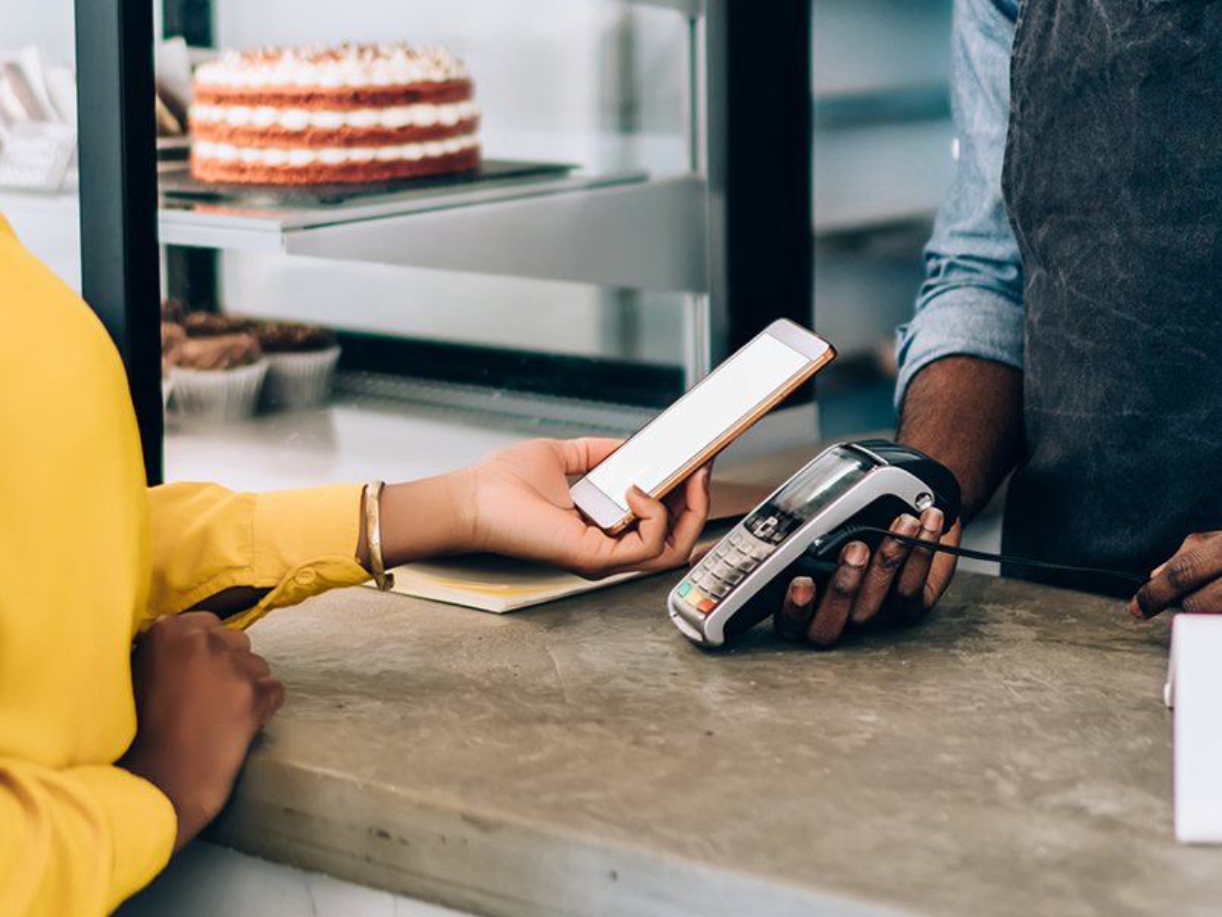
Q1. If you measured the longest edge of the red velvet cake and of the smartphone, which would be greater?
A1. The red velvet cake comes out bigger.

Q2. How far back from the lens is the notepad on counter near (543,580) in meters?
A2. It's 1.43 m away.

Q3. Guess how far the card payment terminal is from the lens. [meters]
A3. Roughly 1.25 m.

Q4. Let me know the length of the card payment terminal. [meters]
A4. Estimated 0.16 m.

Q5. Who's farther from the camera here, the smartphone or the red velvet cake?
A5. The red velvet cake.

